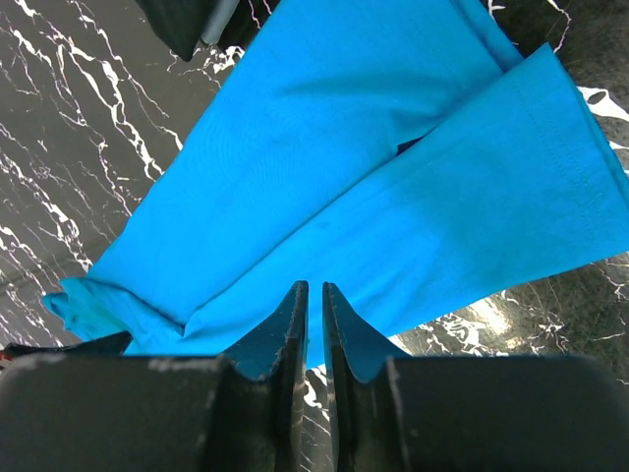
Question: From the viewpoint of this shot, is the surface at x=127, y=297 under 180 millimeters away?
(A) No
(B) Yes
Answer: A

Question: Need the farther of the surface at x=574, y=274 and the surface at x=552, y=119 from the camera.
(A) the surface at x=552, y=119
(B) the surface at x=574, y=274
Answer: B

Question: Check whether the distance from the camera to the surface at x=600, y=116 exceeds 300 millimeters.
(A) Yes
(B) No
Answer: B

Question: Can you measure the surface at x=326, y=444 to the surface at x=296, y=26?
(A) 378 millimeters
(B) 733 millimeters
(C) 1423 millimeters
(D) 2759 millimeters
Answer: A

Question: Need depth of the surface at x=157, y=185 from the camera.
(A) 343 millimeters
(B) 200 millimeters
Answer: A

Question: Is the surface at x=326, y=444 more than 200 millimeters from where the picture was taken?
(A) Yes
(B) No
Answer: A

Question: Let me know the depth of the surface at x=296, y=26.
(A) 115 millimeters
(B) 230 millimeters
Answer: B

